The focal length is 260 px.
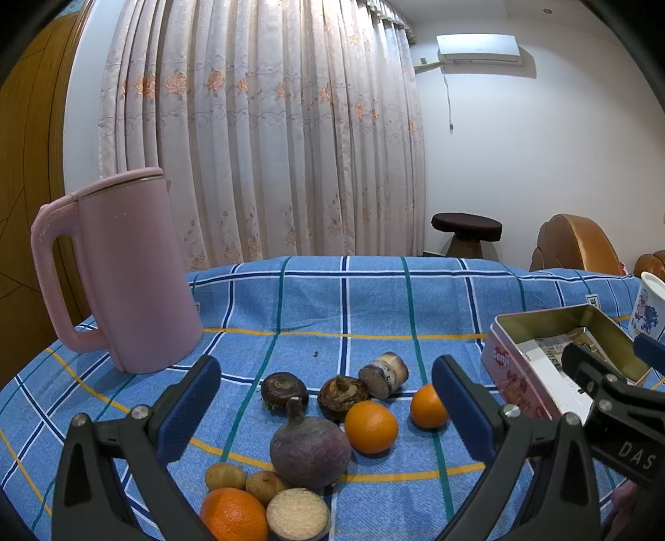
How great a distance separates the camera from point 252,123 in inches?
36.15

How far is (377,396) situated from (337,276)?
0.512 ft

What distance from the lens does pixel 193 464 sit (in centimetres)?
13.4

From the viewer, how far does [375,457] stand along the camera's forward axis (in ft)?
0.483

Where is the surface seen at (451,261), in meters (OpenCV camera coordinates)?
(0.164, -0.030, 0.302)

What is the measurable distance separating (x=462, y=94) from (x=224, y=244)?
2.444 metres

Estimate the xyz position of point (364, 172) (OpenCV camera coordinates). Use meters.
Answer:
(0.251, -0.722, 1.508)

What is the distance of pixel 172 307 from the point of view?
0.243m

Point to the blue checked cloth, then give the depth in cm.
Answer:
(374,299), 29.1 cm

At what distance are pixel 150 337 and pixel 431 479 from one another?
0.286 m

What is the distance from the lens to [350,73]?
1.171 metres

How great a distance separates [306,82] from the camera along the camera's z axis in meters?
0.998

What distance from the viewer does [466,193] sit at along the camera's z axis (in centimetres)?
203.9

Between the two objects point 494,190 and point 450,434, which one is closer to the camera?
point 450,434

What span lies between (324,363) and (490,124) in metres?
2.547

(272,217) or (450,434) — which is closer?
(450,434)

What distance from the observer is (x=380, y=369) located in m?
0.190

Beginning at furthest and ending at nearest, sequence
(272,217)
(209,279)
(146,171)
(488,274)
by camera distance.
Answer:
(272,217) → (209,279) → (488,274) → (146,171)
